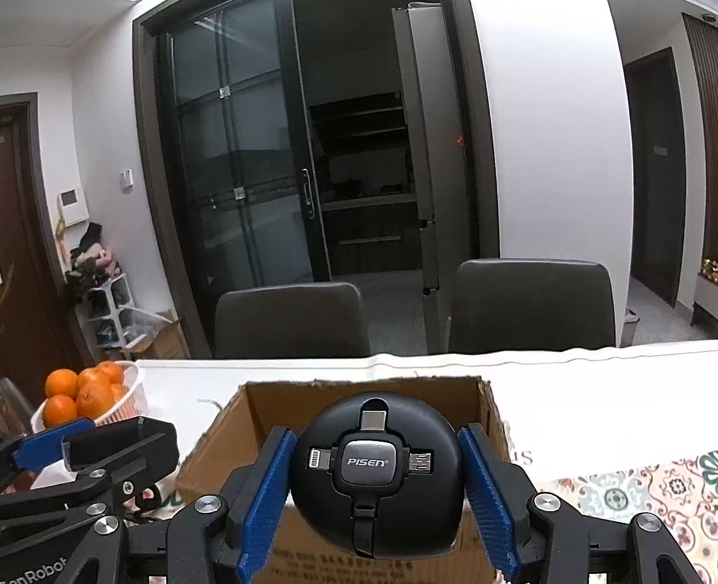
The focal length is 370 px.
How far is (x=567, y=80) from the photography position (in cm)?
104.3

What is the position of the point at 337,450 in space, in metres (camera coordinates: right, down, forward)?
(-0.006, 0.045, 0.097)

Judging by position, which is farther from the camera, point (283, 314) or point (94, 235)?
point (94, 235)

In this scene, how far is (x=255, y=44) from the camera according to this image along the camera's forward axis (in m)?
1.325

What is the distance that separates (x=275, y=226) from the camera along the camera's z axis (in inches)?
63.14

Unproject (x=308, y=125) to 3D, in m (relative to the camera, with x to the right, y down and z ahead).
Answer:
(-0.216, -0.704, 1.422)

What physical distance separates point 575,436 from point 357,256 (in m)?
3.137

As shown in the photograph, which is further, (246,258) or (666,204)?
(666,204)

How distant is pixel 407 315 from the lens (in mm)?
2540

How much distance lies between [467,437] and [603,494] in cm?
33.5

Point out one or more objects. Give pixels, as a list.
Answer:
- round black PISEN cable hub (376, 482)

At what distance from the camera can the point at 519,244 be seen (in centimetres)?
130.3

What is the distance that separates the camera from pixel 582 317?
68.6 cm

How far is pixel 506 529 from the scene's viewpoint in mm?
62

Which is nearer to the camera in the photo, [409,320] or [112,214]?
[112,214]

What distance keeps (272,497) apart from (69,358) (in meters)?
2.129

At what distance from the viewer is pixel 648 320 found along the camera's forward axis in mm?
2000

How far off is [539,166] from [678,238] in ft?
6.558
